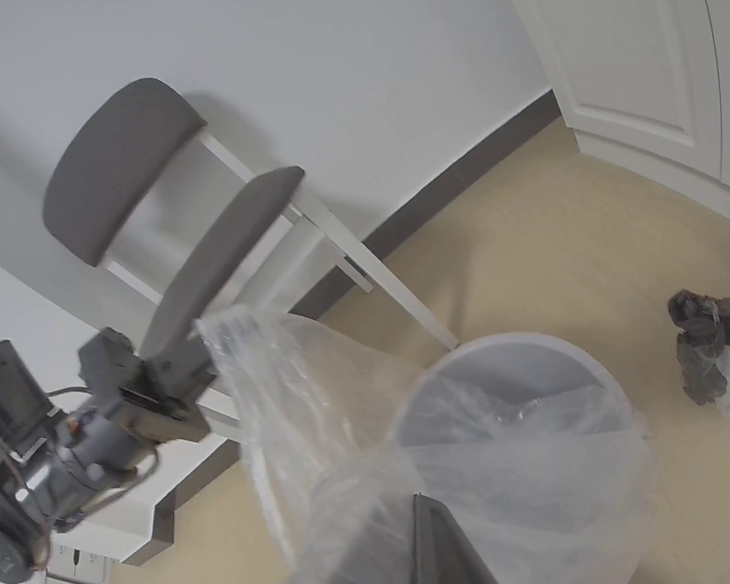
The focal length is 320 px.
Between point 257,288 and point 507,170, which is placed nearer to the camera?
point 257,288

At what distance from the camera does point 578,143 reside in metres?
0.661

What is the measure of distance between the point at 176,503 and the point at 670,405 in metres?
1.522

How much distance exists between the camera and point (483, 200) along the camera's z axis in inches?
32.25

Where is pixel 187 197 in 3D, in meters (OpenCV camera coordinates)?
(-0.451, -0.248, 0.749)

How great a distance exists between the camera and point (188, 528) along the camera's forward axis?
0.881 meters

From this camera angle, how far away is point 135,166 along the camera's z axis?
551mm

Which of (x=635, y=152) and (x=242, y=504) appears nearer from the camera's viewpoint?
(x=635, y=152)

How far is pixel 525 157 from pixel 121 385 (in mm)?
990

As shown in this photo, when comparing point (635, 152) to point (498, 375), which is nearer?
point (498, 375)

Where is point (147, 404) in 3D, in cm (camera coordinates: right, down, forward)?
(-12.8, 6.0, 15.7)

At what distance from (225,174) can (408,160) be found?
47.3 cm

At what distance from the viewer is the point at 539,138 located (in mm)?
820

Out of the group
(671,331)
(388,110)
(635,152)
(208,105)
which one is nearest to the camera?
(671,331)

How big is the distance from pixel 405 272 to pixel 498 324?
0.350 metres

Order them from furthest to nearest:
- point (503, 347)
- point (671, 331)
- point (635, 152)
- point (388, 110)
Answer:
point (388, 110) → point (635, 152) → point (671, 331) → point (503, 347)

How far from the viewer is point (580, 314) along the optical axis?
45.7 cm

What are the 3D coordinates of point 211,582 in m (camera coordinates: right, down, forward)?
(-0.497, 0.835, 0.657)

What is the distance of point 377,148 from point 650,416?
817mm

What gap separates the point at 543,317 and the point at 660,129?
0.406m

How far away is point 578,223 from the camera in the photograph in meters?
0.564

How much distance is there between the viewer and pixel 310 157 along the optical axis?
0.782 metres

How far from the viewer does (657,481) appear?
9.60 inches
